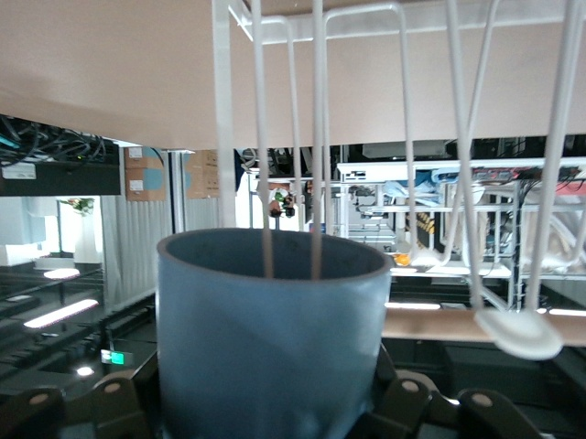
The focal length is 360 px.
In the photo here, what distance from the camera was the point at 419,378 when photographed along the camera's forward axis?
0.375 ft

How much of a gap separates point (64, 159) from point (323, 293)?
763 millimetres

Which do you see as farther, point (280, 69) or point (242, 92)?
point (242, 92)

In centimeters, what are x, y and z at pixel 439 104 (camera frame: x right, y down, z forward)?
(18.8, -15.5, 46.0)

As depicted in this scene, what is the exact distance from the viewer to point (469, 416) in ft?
0.322

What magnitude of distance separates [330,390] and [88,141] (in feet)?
2.471

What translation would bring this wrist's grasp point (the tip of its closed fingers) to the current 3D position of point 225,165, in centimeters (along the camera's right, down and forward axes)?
(-2.6, -9.2, 1.7)

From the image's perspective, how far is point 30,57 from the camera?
0.927ft

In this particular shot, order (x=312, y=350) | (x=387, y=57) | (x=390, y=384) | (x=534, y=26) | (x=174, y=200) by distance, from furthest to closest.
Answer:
(x=174, y=200), (x=387, y=57), (x=534, y=26), (x=390, y=384), (x=312, y=350)

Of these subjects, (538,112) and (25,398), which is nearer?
(25,398)

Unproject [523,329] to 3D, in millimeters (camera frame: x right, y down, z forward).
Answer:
(75, 35, 115)

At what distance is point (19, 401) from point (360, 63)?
31.2cm

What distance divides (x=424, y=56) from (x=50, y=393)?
0.322m

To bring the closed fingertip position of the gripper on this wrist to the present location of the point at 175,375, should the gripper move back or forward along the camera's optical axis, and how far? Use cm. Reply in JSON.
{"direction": "back", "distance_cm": 6.9}

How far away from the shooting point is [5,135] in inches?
20.06

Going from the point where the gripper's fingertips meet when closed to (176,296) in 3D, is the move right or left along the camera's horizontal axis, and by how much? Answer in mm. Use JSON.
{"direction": "left", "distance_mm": 21}

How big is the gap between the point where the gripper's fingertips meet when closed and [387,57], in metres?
0.255

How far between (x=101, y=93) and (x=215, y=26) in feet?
0.875

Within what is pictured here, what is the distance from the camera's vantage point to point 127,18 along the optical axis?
22.2 centimetres

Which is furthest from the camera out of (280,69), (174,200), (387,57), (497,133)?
(174,200)

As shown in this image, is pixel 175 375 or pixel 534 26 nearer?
pixel 175 375

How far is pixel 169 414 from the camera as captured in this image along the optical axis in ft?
0.330

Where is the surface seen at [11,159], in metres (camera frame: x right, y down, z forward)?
(-0.455, -0.102, 0.563)

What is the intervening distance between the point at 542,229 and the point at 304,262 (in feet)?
0.409

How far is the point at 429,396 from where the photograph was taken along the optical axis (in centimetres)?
10.6

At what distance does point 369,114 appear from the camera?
518 millimetres

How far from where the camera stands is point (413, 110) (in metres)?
0.492
